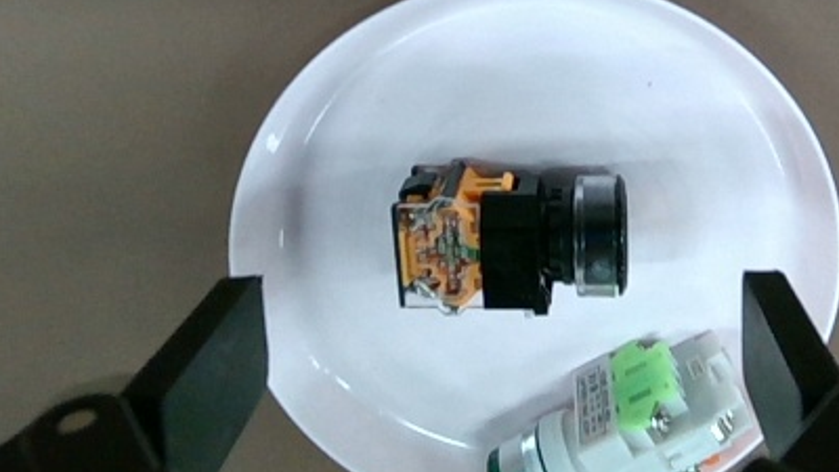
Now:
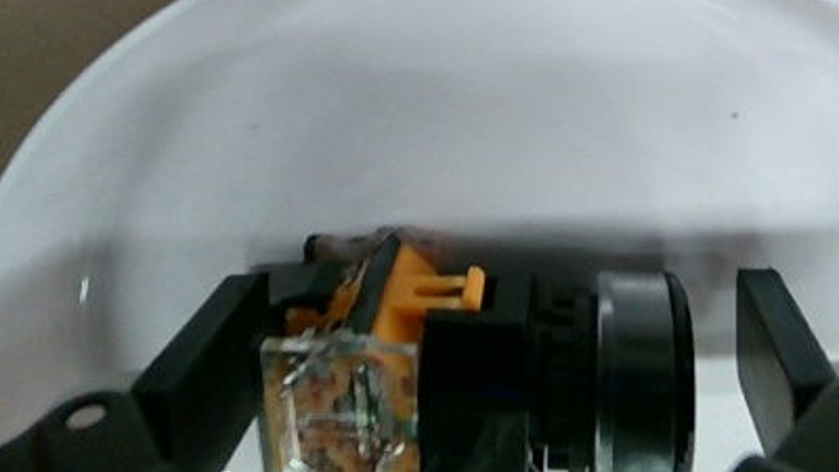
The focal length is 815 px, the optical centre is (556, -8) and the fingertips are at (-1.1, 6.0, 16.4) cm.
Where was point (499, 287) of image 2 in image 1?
[521, 182]
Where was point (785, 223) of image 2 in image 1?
[681, 144]
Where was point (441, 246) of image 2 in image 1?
[487, 165]
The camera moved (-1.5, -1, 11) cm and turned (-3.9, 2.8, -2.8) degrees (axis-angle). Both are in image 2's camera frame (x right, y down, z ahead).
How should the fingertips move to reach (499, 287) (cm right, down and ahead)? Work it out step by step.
Same point in image 1: (521, 182)
Lens distortion: small
With the camera's turn undone = (521, 182) rotated by (3.9, -2.8, 2.8) degrees = (474, 122)
Disparity in y = 122 − 287 = -165 px
Pixels from centre = 122 − (-8) = 130 px
Depth = (focal length × move down − pixels from centre × move ahead) ÷ disparity = (815 × (-1) − 130 × 11) ÷ (-165) = (-815 − 1430) ÷ (-165) = -2245 ÷ (-165) = 13.6 cm
Right of the camera = (x − centre x) × depth ÷ focal length = (499 − 556) × 13.6 ÷ 815 = -1.0 cm
Down from the camera = (y − centre y) × depth ÷ focal length = (287 − (-8)) × 13.6 ÷ 815 = 4.9 cm
Offset = (right, down, depth) − fingertips = (-1.0, 4.9, 13.6) − (-1.1, 6.0, 16.4) = (0.1, -1.1, -2.8) cm
Would the fingertips close on that exact spot? maybe
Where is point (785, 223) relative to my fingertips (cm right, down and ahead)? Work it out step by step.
Same point in image 1: (681, 144)
Lens distortion: small
With the camera's turn undone = (681, 144) rotated by (3.9, -2.8, 2.8) degrees = (633, 91)
Disparity in x = 633 − 785 = -152 px
Pixels from centre = 633 − 556 = 77 px
Depth = (focal length × move right − pixels from centre × move ahead) ÷ disparity = (815 × (-1.5) − 77 × 11) ÷ (-152) = (-1222.5 − 847) ÷ (-152) = -2069.5 ÷ (-152) = 13.6 cm
Right of the camera = (x − centre x) × depth ÷ focal length = (785 − 556) × 13.6 ÷ 815 = 3.8 cm
Down from the camera = (y − centre y) × depth ÷ focal length = (223 − (-8)) × 13.6 ÷ 815 = 3.9 cm
Offset = (right, down, depth) − fingertips = (3.8, 3.9, 13.6) − (-1.1, 6.0, 16.4) = (4.9, -2.1, -2.8) cm
Would the fingertips close on that exact spot? no
